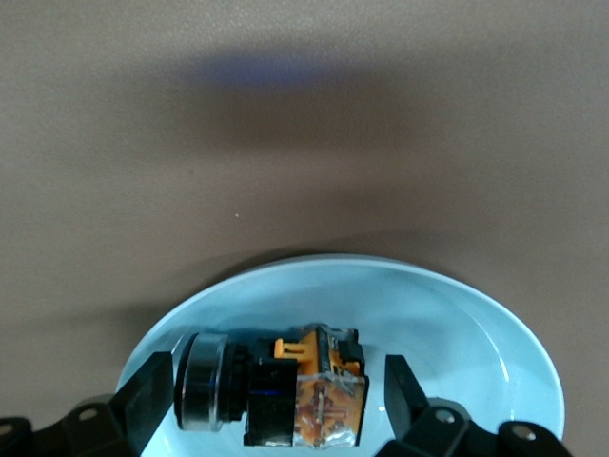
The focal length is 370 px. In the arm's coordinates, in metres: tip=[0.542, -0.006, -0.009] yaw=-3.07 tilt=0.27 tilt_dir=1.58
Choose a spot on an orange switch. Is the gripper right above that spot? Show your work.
Orange switch: at (285, 390)
Going straight down, the gripper lands at: (282, 364)
Error right in the picture ≈ 0.004 m
Error up in the picture ≈ 0.016 m (measured parallel to the ground, though from here the point appears below the landing spot)
Picture right, in the arm's axes = (cos(yaw), sin(yaw)) = (cos(-3.07), sin(-3.07)) = (-0.997, -0.072)
Picture up, in the arm's axes = (-sin(yaw), cos(yaw)) = (0.072, -0.997)
Move = error right * picture right + error up * picture up = 0.004 * (-0.997, -0.072) + 0.016 * (0.072, -0.997) = (-0.003, -0.016) m
Target = tip + move = (0.542, -0.006) + (-0.003, -0.016) = (0.539, -0.022) m
Distance to move = sqrt((-0.003)^2 + (-0.016)^2) = 0.016 m
Lined up (within 0.02 m)? 0.016 < 0.02, so yes
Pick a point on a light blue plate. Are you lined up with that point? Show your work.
Light blue plate: at (457, 325)
Going straight down, the gripper lands at: (282, 364)
Error right in the picture ≈ 0.072 m
Error up in the picture ≈ 0.025 m
Picture right, in the arm's axes = (cos(yaw), sin(yaw)) = (cos(-3.07), sin(-3.07)) = (-0.997, -0.072)
Picture up, in the arm's axes = (-sin(yaw), cos(yaw)) = (0.072, -0.997)
Move = error right * picture right + error up * picture up = 0.072 * (-0.997, -0.072) + 0.025 * (0.072, -0.997) = (-0.070, -0.030) m
Target = tip + move = (0.542, -0.006) + (-0.070, -0.030) = (0.472, -0.036) m
Distance to move = sqrt((-0.070)^2 + (-0.030)^2) = 0.076 m
Lined up (within 0.02 m)? 0.076 >= 0.02, so no
